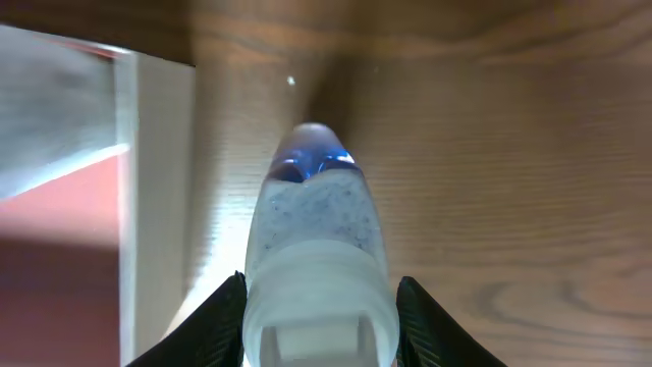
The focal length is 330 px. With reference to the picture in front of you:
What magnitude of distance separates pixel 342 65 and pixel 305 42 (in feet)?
0.101

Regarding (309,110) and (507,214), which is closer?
(309,110)

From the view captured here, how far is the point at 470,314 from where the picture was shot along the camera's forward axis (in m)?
0.293

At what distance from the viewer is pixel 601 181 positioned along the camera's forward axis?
0.267 metres

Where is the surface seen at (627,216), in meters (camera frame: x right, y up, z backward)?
(0.257, -0.029, -0.276)

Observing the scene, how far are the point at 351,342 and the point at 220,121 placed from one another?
199mm

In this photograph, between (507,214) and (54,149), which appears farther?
(507,214)

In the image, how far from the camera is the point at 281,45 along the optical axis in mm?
231

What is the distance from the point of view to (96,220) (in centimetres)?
25.4

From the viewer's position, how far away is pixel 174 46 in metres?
0.227

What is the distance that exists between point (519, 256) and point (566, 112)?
0.122 meters

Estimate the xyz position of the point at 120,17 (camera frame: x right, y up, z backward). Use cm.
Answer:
(-13.7, 11.1, -22.1)

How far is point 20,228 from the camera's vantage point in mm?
253

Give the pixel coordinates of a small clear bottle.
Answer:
[313,220]

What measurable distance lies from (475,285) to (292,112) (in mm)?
214

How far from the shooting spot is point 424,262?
278mm

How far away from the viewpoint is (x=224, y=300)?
0.081 metres

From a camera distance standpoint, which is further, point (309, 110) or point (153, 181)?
point (309, 110)
